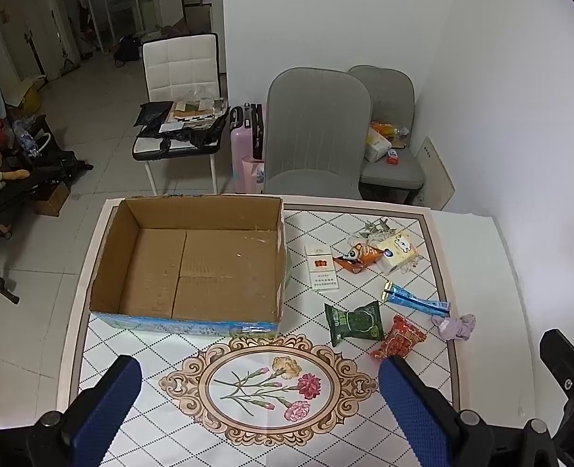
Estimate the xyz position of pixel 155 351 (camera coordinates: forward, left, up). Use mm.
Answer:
(472, 248, -219)

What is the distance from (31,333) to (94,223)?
0.766 metres

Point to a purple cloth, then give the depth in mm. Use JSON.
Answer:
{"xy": [455, 326], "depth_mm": 518}

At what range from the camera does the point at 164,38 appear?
1.147 meters

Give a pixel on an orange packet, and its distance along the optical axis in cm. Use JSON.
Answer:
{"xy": [360, 256], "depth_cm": 58.1}

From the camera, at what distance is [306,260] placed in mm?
613

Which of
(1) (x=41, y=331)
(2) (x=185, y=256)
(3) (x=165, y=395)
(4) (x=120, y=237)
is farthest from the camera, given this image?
(1) (x=41, y=331)

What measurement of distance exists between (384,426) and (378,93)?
136.3 centimetres

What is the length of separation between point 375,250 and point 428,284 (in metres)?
0.168

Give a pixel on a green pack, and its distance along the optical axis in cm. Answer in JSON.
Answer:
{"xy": [354, 323], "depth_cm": 50.0}

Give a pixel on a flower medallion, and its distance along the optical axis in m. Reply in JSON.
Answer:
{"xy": [268, 386], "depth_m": 0.461}

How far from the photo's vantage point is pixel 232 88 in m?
1.327

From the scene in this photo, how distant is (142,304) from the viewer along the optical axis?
511 millimetres

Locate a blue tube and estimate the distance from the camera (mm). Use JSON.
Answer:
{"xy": [417, 301], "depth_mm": 569}

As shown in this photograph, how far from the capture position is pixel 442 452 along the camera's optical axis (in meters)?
0.059

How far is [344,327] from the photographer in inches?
19.49

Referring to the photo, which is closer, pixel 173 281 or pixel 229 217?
pixel 173 281

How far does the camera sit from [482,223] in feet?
2.491

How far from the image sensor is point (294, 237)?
645 mm

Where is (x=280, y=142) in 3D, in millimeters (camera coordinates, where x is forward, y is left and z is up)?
(1060, 20, 345)

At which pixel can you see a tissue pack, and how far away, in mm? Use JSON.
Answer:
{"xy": [398, 250], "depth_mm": 600}

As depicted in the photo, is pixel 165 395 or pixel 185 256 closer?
pixel 165 395

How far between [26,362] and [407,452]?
172.7 centimetres
